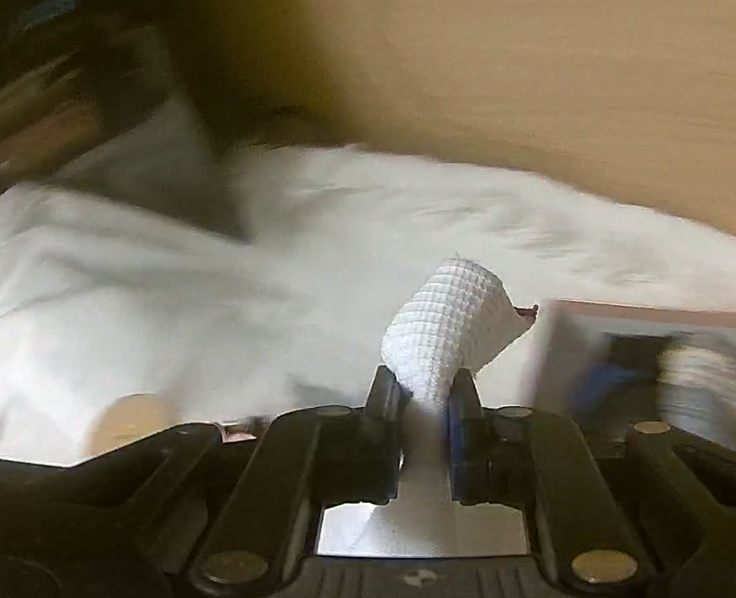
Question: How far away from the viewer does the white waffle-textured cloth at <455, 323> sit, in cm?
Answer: 11.9 centimeters

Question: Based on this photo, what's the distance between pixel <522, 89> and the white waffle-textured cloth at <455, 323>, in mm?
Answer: 320 millimeters

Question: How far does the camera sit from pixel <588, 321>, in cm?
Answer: 37.7 centimeters

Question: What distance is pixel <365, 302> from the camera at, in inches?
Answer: 20.1 inches

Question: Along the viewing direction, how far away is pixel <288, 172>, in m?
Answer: 0.519 meters

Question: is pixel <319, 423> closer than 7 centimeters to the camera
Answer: no

